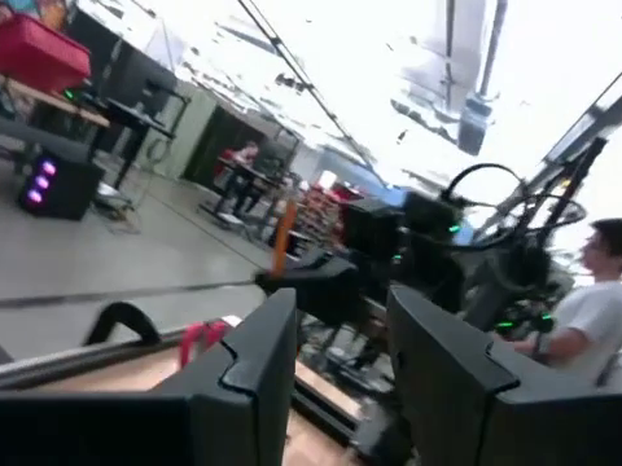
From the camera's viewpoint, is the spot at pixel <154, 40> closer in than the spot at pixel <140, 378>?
nope
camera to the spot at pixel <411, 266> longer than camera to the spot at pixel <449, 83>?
nope
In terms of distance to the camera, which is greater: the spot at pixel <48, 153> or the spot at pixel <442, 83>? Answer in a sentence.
The spot at pixel <442, 83>, it's more distant.
